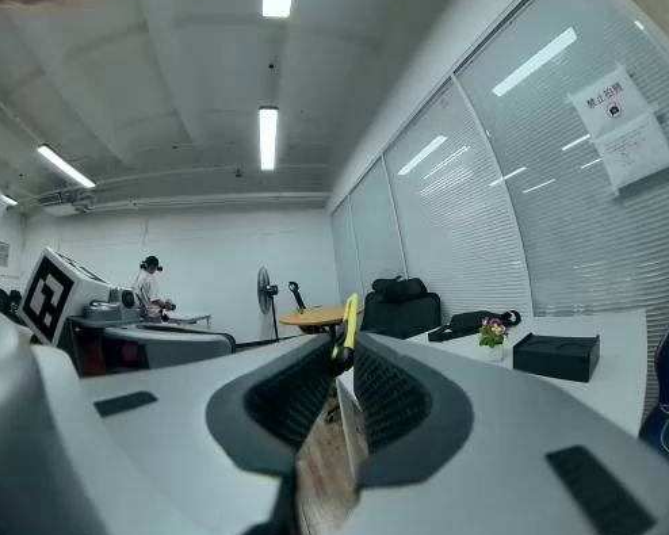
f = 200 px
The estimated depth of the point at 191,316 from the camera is two hundred eighty-eight centimetres.
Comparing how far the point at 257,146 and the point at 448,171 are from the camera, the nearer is the point at 448,171.
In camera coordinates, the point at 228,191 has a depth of three hundred fifty-three centimetres.
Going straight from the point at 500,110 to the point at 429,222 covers ninety-three centimetres.
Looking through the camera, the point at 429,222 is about one hundred forty-eight centimetres away.
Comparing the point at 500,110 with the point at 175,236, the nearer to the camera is the point at 500,110.
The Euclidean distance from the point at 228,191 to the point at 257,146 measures one hundred five centimetres.
